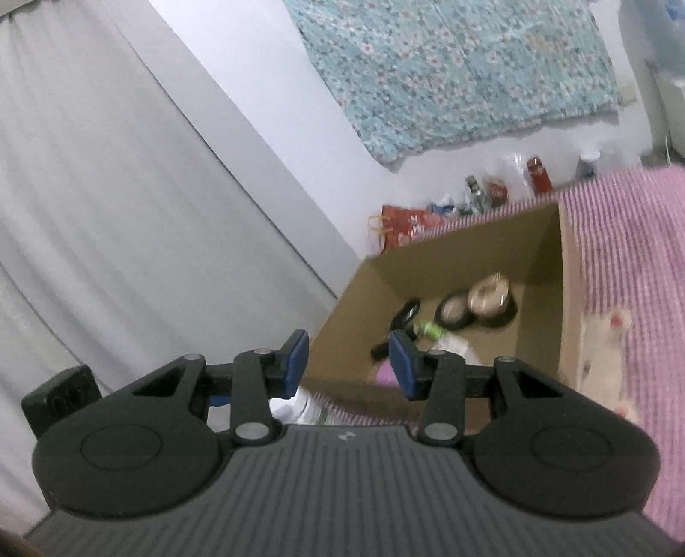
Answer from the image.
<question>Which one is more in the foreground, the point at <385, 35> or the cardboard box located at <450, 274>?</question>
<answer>the cardboard box located at <450, 274></answer>
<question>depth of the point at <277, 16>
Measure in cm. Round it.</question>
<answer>125 centimetres</answer>
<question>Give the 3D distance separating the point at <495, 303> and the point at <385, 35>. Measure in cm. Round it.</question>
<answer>133 centimetres</answer>
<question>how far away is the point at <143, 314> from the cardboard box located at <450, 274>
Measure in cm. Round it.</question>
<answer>109 centimetres</answer>
